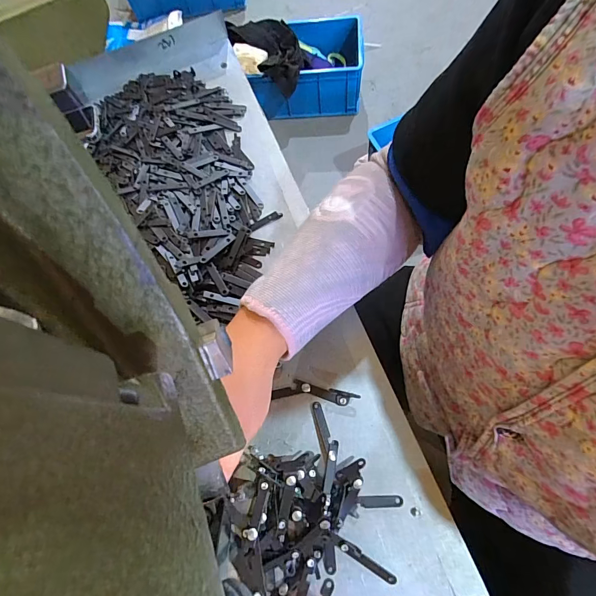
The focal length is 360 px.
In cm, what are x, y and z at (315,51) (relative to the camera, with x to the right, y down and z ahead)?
(7.2, -103.9, 152.1)

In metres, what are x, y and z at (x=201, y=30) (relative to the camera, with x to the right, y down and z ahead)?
(-0.143, -0.396, 0.536)

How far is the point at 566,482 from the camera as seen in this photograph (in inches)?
9.40

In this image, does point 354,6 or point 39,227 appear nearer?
point 39,227

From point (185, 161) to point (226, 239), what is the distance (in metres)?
0.13

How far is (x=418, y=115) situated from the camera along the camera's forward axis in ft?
0.96

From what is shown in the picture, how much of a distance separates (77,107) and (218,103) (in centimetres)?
20.0

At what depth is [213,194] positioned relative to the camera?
1.440 ft

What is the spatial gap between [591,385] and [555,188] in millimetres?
113

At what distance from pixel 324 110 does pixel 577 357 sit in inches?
60.68

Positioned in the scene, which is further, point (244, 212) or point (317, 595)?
point (244, 212)

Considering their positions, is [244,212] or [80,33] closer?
[244,212]

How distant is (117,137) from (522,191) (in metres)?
0.50

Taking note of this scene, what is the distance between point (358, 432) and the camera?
0.34m

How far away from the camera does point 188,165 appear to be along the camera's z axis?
454mm

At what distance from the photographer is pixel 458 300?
27.4 centimetres

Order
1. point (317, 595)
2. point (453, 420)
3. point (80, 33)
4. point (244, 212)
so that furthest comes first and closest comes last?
point (80, 33)
point (244, 212)
point (453, 420)
point (317, 595)

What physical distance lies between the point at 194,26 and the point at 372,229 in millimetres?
469

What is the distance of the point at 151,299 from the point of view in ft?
0.44

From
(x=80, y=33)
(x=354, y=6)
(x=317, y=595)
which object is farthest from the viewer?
(x=354, y=6)

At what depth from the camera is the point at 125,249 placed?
123 millimetres

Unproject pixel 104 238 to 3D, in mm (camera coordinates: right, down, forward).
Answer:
(-64, -20, 120)

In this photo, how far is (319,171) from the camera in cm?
141.7
